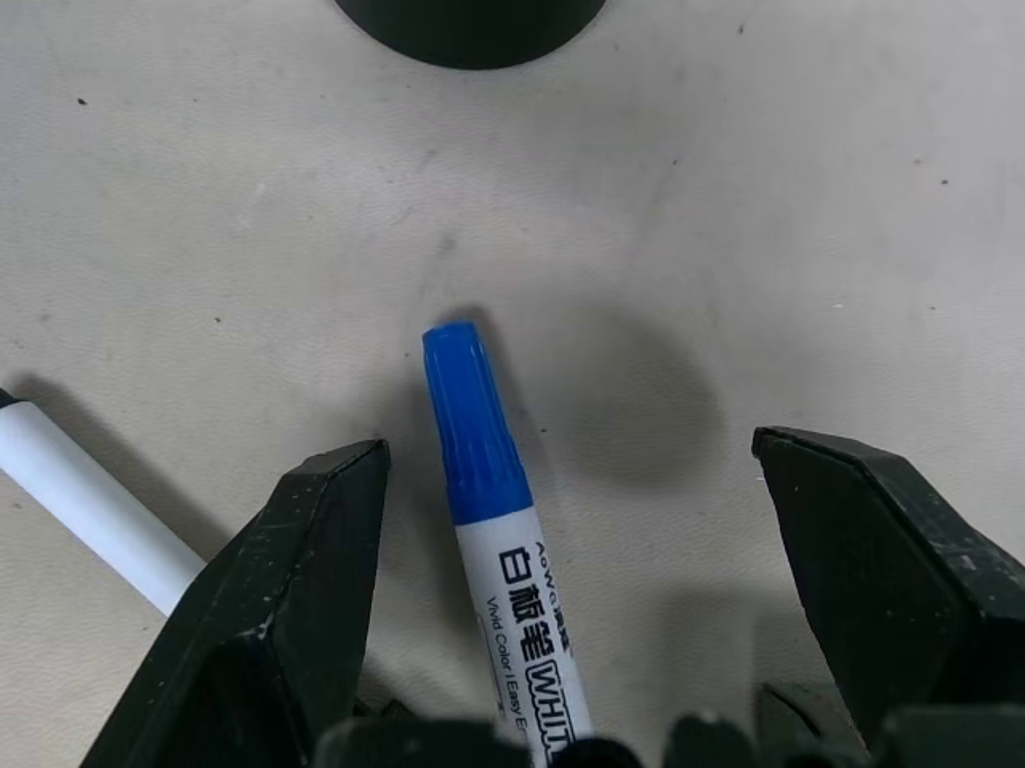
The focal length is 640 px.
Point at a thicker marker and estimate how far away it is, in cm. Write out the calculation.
Pixel: (498, 549)
Edge pixels: (462, 553), (540, 533)
Apparent size = √((540 − 462)² + (553 − 533)²) = 81 px
Actual size ≈ 1.3 cm
Distance from the camera = focal length × actual size ÷ apparent size = 640 × 1.3 ÷ 81 = 10.3 cm
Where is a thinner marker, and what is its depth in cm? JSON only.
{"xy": [87, 506], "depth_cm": 10.1}
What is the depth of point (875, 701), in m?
0.071
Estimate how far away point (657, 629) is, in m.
0.111
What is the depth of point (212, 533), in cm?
10.8
